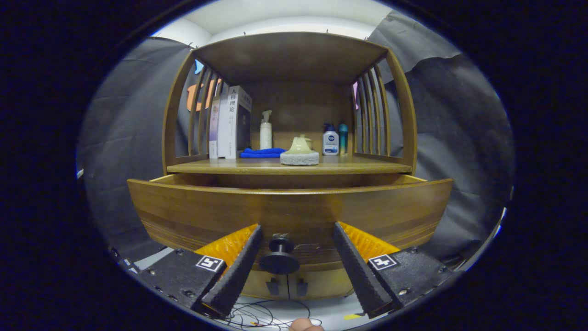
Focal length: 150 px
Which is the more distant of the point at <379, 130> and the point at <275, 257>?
The point at <379, 130>.
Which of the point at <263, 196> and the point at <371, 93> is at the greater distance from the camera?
The point at <371, 93>.
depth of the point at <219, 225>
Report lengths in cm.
14.3cm.
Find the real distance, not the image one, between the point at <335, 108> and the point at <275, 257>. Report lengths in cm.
60.9cm.
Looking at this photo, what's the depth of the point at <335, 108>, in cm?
55.3cm.
